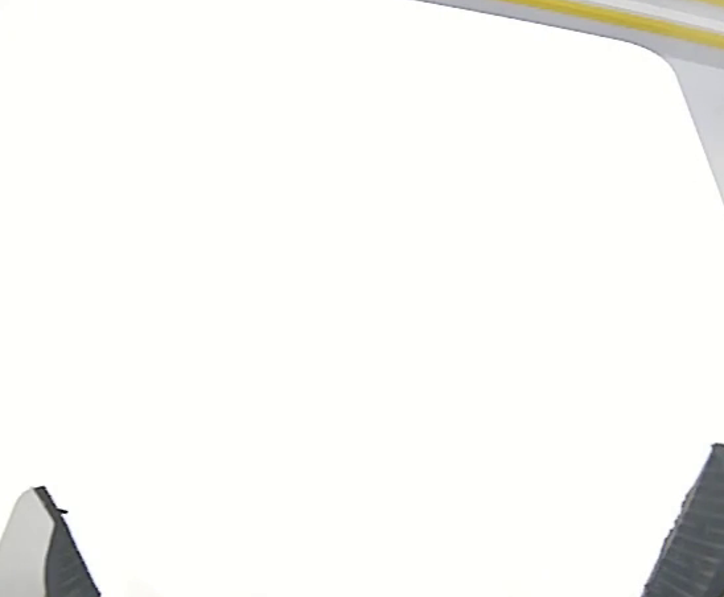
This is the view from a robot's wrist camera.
Prompt: From the camera's viewpoint, is pixel (44, 155) closer in than pixel (633, 367)?
a. Yes b. No
Response: b

Prompt: How far into the scene is pixel (332, 258), counting from the camera?
a. 0.059 meters b. 0.027 meters c. 0.284 meters d. 0.130 meters
Response: c

Prompt: I want to know how far pixel (533, 49) is from pixel (633, 367).
a. 0.257 meters b. 0.033 meters c. 0.129 meters d. 0.065 meters
Response: a

Prompt: depth from camera for pixel (21, 86)
a. 0.348 meters b. 0.187 meters
Response: a

Prompt: Can you tell how far pixel (89, 29) is from the camera?
a. 0.390 meters b. 0.197 meters c. 0.100 meters
Response: a

Prompt: Estimate the distance between the camera and pixel (533, 49).
a. 0.435 meters b. 0.218 meters
Response: a

Prompt: does pixel (488, 346) exceed 0.5 meters in distance from the camera
a. No b. Yes
Response: a

